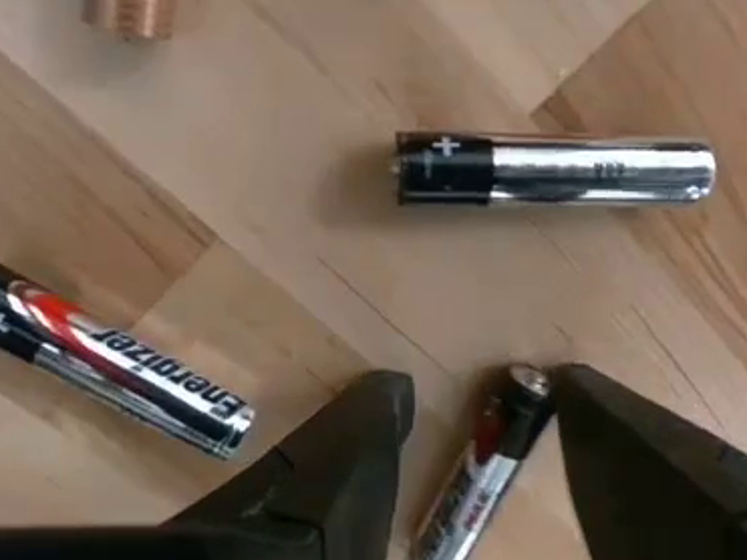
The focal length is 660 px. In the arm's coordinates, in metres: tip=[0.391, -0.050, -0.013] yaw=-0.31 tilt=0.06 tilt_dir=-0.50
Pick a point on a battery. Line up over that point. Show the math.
Battery: pixel (35, 325)
Going straight down, the gripper lands at: (487, 390)
Gap right in the image ≈ -0.066 m
Gap up in the image ≈ 0.018 m
Image right, in the arm's axes = (cos(yaw), sin(yaw)) = (cos(-0.31), sin(-0.31)) = (0.952, -0.305)
Image up, in the arm's axes = (-sin(yaw), cos(yaw)) = (0.305, 0.952)
Move = gap right × image right + gap up × image up = -0.066 × (0.952, -0.305) + 0.018 × (0.305, 0.952) = (-0.057, 0.037) m
Goal = tip + move = (0.391, -0.050) + (-0.057, 0.037) = (0.334, -0.013) m
Length of the move = √((-0.057)² + 0.037²) = 0.068 m
Lined up already (within 0.02 m)? 0.068 ≥ 0.02, so no
